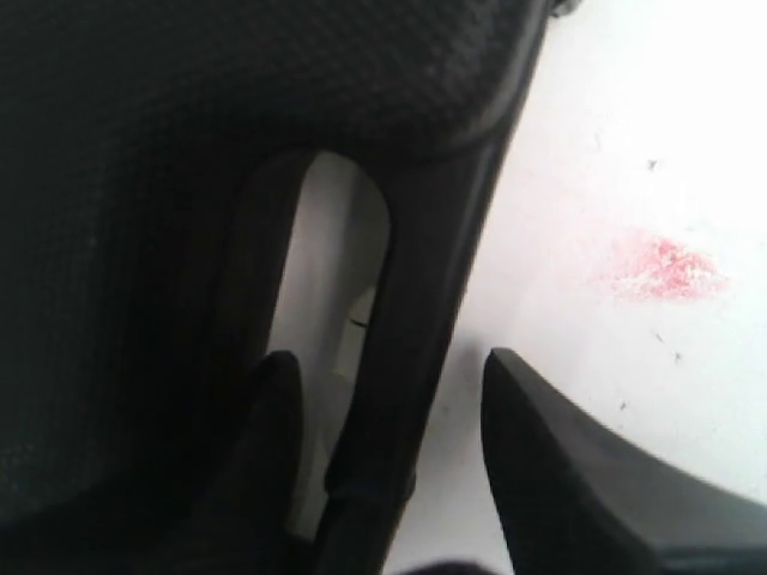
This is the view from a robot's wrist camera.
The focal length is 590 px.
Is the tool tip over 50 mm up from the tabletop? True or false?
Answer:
False.
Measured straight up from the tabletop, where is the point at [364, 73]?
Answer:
Around 60 mm.
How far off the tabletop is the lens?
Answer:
Around 133 mm.
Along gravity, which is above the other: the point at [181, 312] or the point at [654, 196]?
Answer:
The point at [181, 312].
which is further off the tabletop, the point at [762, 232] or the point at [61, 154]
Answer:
The point at [61, 154].
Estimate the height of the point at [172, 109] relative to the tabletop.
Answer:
Around 60 mm.
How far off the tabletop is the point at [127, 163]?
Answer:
Around 60 mm.
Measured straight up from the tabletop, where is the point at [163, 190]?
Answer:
Around 59 mm.
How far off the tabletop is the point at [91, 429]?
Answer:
Around 61 mm.
